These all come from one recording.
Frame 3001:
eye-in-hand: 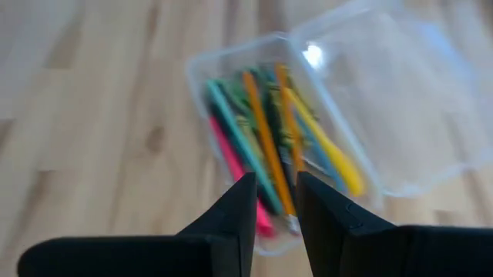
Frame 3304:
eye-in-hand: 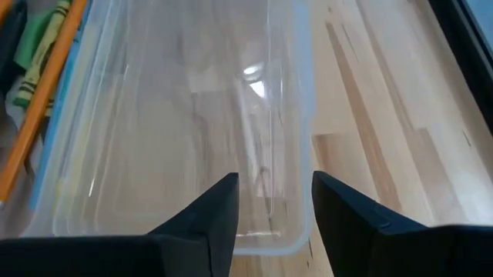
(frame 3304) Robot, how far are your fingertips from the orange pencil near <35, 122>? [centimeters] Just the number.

14.9

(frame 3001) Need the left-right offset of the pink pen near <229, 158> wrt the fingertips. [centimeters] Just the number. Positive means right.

-3.1

